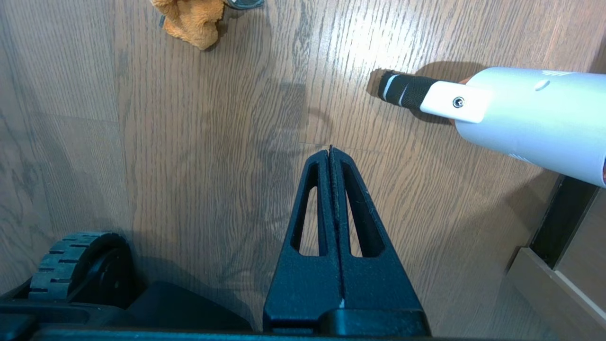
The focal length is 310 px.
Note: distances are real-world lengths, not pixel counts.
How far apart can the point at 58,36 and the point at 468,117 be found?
0.48 m

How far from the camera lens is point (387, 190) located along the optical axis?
0.43 metres

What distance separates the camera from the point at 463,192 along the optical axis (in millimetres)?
422

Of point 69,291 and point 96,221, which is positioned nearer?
point 69,291

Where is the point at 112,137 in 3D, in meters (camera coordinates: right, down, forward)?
(-0.265, -0.051, 0.423)

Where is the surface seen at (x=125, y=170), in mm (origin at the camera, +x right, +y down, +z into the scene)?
(-257, -5, 440)

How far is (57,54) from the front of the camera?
1.264 ft

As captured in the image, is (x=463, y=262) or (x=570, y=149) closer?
(x=570, y=149)

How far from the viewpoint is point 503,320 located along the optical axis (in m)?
0.51

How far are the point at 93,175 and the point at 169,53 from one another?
219 millimetres

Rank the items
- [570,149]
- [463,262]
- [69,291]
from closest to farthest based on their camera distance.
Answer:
[570,149]
[69,291]
[463,262]

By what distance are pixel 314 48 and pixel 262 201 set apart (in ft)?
0.71

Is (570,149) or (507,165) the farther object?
(507,165)

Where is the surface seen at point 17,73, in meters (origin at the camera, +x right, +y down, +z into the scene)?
(-0.372, -0.130, 0.397)

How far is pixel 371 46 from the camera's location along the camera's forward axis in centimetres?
36.1

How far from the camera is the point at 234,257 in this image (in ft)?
1.59

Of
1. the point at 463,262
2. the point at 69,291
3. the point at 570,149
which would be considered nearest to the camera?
the point at 570,149

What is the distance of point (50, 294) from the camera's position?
0.37m

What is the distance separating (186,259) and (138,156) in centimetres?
17.9

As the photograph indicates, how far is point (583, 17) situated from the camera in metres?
0.34

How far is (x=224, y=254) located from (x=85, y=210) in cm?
22.3

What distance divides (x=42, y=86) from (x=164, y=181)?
0.20 m

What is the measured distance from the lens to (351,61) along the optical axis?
369 millimetres
